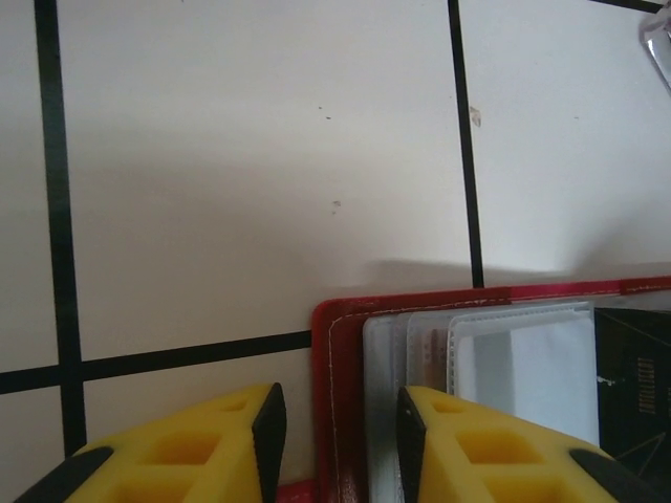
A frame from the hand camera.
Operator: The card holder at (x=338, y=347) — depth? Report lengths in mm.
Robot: ~97 millimeters
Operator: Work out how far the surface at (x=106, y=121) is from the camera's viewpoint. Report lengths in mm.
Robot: ~85 millimeters
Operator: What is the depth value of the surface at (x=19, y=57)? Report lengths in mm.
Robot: ~80 millimeters
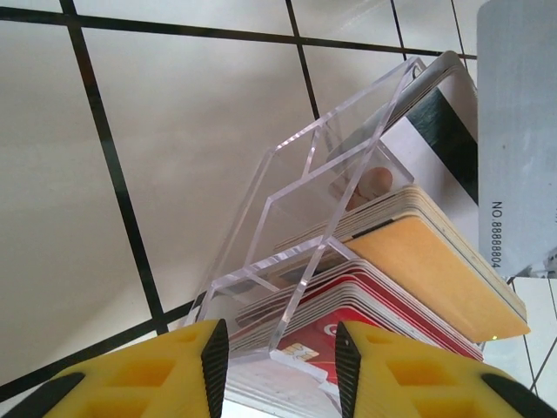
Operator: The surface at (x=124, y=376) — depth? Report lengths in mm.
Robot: ~67 millimeters
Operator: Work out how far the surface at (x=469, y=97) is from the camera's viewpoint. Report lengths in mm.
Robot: ~112 millimeters
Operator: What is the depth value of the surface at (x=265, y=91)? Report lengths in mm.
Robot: ~152 millimeters
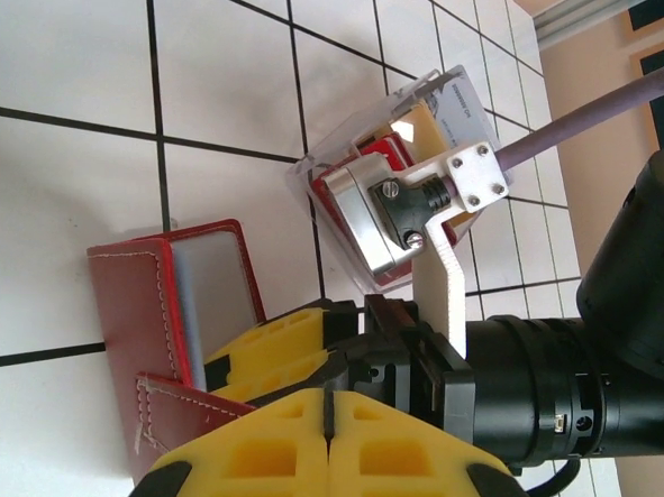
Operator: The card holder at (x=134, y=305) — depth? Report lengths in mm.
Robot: ~156 millimeters
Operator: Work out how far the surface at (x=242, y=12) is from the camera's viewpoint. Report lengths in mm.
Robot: ~276 millimeters
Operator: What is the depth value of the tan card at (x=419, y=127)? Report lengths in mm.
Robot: ~286 millimeters
